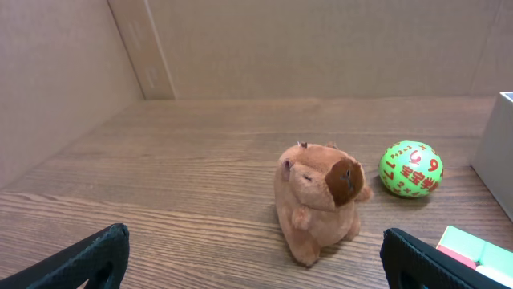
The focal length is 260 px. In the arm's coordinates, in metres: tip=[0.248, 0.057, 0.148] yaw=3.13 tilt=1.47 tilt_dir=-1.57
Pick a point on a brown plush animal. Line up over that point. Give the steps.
Brown plush animal: pixel (318, 197)
Where the gripper would land: below the image
Error right in the image ~ 0.043 m
Error up in the image ~ 0.097 m
Image right, in the arm's axes = (cos(yaw), sin(yaw)) = (cos(3.13), sin(3.13)) = (-1.000, 0.012)
Image up, in the arm's axes = (-sin(yaw), cos(yaw)) = (-0.012, -1.000)
Move = error right * image right + error up * image up = 0.043 * (-1.000, 0.012) + 0.097 * (-0.012, -1.000) = (-0.044, -0.096) m
New position = tip + move = (0.248, 0.057) + (-0.044, -0.096) = (0.204, -0.039) m
Length of the move = sqrt((-0.044)**2 + (-0.096)**2) = 0.106 m
Lined up before moving (within 0.02 m)? 0.106 >= 0.02, so no
